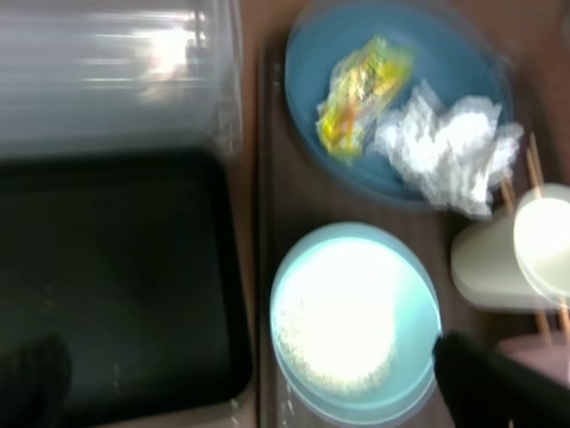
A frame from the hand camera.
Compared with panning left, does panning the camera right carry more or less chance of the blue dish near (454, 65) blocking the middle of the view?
More
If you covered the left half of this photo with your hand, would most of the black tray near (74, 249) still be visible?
No
